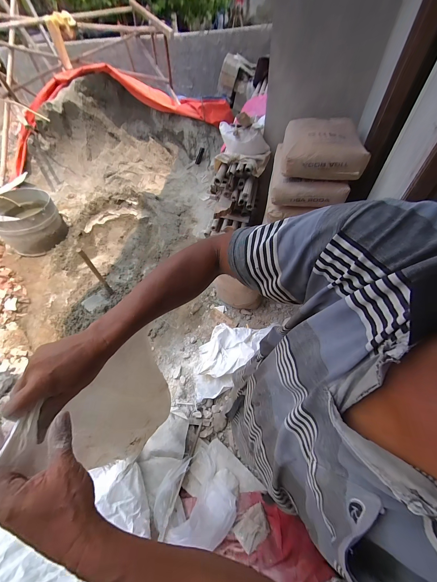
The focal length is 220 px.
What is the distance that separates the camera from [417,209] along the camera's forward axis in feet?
0.70

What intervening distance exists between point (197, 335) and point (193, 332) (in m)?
0.08

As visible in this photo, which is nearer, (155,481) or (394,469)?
(394,469)

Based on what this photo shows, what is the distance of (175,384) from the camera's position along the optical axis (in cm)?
141.0

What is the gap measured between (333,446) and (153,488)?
3.592ft

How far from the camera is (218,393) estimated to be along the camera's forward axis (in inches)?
50.84

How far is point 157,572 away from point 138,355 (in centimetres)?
32.6

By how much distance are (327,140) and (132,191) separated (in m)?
2.04

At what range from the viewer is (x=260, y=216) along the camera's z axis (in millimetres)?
2024

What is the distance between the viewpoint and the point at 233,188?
1638 millimetres

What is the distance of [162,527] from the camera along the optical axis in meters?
0.87

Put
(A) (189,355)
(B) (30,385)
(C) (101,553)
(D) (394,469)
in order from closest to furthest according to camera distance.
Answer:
(D) (394,469) → (C) (101,553) → (B) (30,385) → (A) (189,355)

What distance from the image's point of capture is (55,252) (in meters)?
2.24

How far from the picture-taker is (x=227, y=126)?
1522 mm

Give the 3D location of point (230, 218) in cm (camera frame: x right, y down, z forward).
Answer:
(9.3, -56.7, 175.6)

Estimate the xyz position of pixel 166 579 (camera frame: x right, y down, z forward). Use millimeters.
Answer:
(-52, 290, 225)

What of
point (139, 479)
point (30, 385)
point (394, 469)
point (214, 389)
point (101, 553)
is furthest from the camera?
point (214, 389)

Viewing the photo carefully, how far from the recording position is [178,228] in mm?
2237

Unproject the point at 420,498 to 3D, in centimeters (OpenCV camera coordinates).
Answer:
(14.4, 14.8, 16.0)

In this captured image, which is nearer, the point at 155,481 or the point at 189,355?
the point at 155,481

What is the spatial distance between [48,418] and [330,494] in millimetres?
345

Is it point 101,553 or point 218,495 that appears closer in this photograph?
point 101,553

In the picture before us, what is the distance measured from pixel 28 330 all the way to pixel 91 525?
2.02 meters
